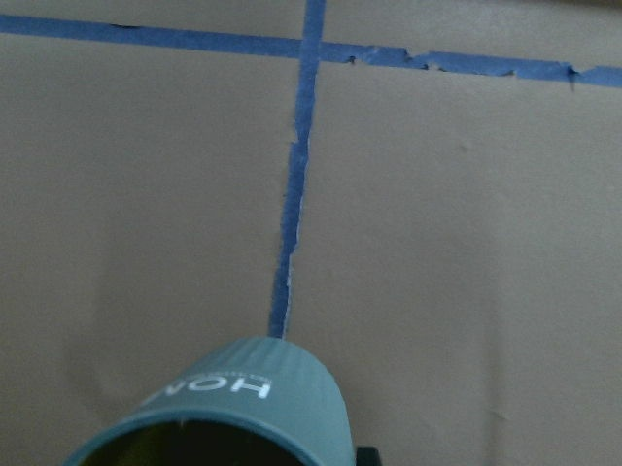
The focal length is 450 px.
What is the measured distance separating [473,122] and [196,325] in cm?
16.5

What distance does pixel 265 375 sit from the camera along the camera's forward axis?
138mm

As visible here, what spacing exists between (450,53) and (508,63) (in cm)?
2.8

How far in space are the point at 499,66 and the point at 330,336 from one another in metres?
0.153

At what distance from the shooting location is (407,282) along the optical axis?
0.213 m

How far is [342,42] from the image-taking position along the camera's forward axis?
22.2 centimetres

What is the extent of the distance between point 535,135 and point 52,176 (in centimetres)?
23.8

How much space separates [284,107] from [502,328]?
0.148 metres

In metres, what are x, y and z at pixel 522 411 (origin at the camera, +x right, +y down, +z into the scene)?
(0.096, 0.082, 0.206)

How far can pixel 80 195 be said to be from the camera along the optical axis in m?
0.224

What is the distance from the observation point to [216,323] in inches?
8.48

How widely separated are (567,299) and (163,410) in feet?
0.600

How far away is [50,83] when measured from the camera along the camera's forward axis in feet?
0.750

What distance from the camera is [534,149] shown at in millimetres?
214

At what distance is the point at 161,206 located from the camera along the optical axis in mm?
221

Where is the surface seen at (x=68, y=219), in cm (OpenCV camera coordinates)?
(-12.1, -0.6, 22.3)

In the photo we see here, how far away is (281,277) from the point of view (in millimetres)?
216

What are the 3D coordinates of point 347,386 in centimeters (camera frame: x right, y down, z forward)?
(1.7, 7.3, 21.1)
